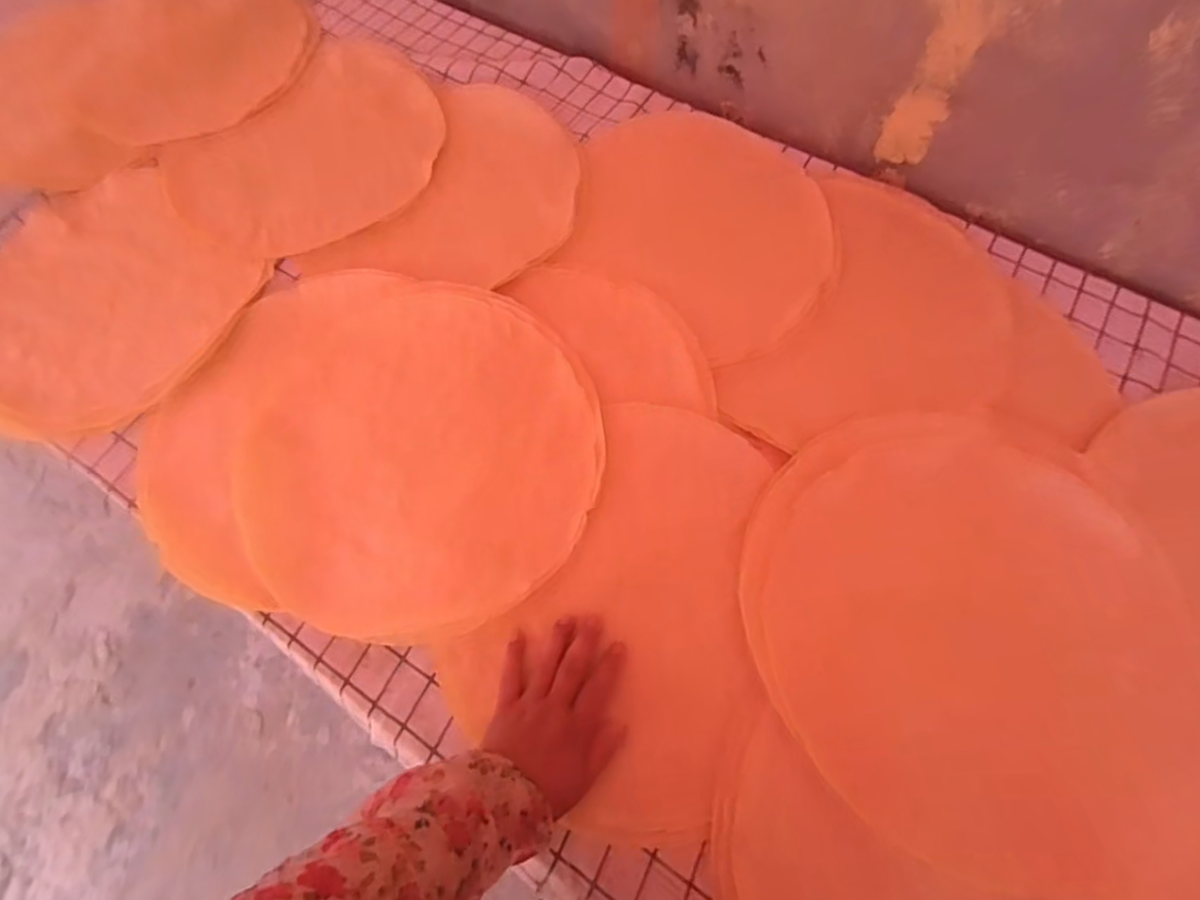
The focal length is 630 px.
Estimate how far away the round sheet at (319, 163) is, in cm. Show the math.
Endpoints: (206, 231), (425, 78)
Physical span ≈ 35.3 cm
Span in pixels = √((425 - 206)² + (231 - 78)²) = 267 px
Depth = focal length · physical span / span in pixels = 630 · 35.3 / 267 = 83.3 cm
